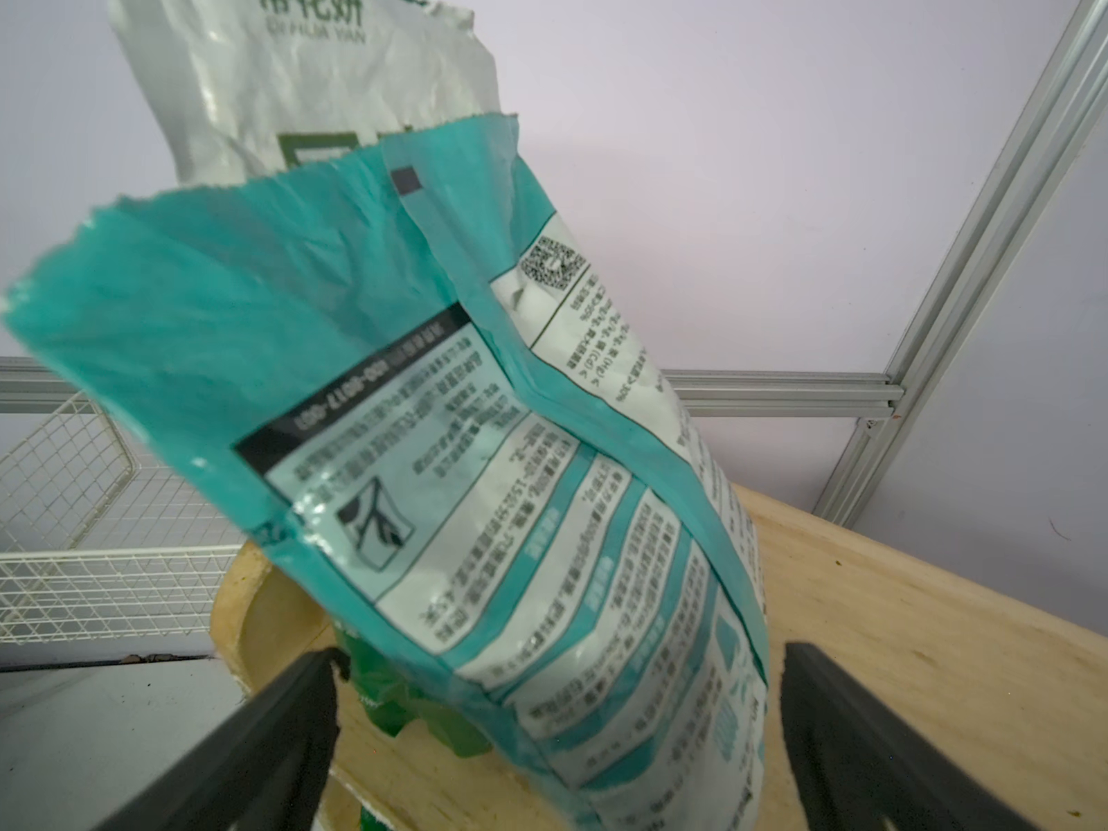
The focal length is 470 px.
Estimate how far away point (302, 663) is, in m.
0.086
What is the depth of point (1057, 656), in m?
0.199
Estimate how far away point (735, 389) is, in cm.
43.1
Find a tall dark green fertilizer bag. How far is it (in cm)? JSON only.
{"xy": [347, 327], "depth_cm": 8.3}
